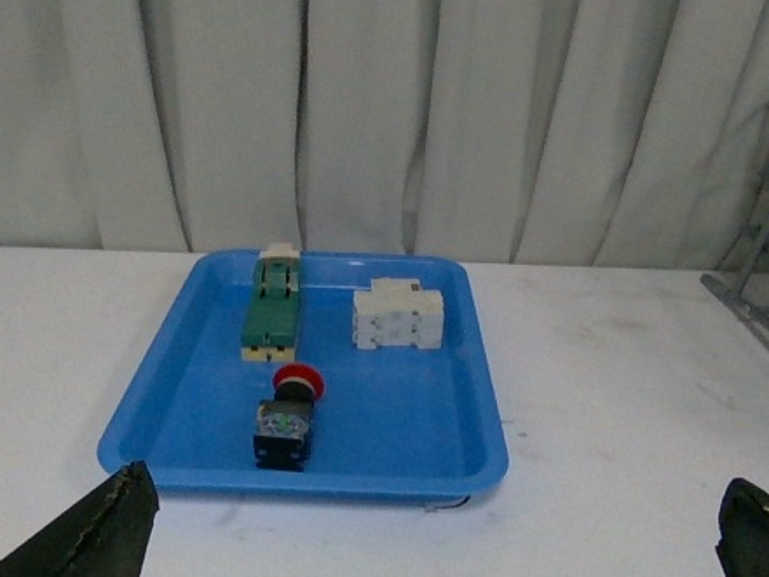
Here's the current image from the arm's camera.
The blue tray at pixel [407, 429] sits 415 mm from the gripper's fingertips.
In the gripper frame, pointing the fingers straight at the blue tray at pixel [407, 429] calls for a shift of 25 mm to the right and 253 mm down.
